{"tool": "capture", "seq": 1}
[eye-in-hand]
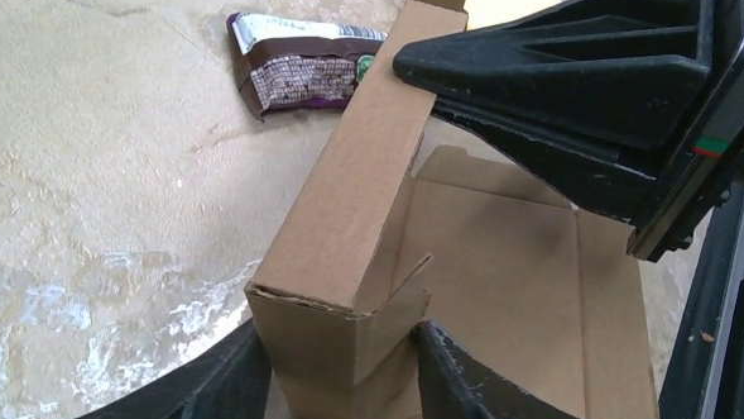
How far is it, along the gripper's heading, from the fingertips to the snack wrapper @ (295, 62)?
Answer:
5.1 inches
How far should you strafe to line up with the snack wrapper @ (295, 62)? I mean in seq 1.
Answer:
1.0 inches left
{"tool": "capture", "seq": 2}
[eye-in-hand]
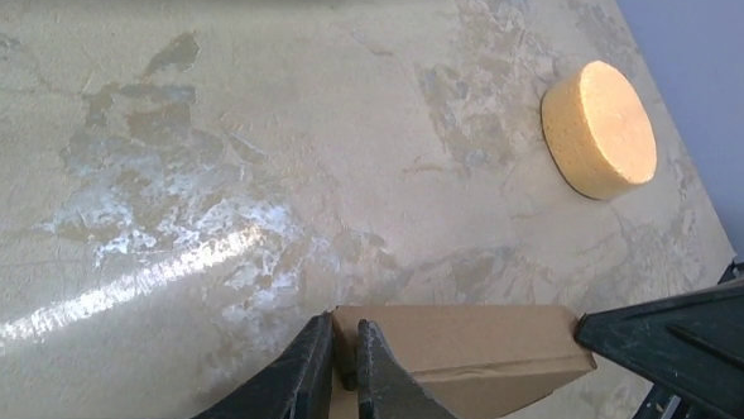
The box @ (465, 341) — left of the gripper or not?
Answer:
no
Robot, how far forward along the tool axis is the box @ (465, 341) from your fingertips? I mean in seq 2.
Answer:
0.5 inches
